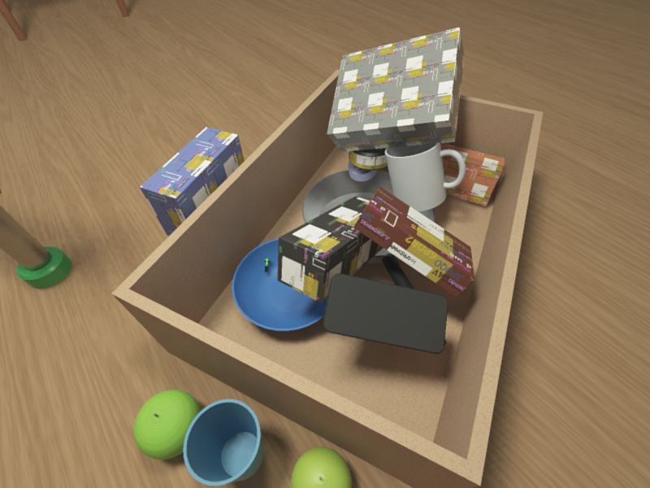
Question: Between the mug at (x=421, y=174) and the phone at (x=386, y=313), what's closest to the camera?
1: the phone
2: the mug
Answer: 1

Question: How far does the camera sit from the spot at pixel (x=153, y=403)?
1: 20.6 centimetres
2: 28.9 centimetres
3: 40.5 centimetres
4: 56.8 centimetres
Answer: 3

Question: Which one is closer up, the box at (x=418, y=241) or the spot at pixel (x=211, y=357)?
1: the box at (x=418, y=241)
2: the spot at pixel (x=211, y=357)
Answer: 2

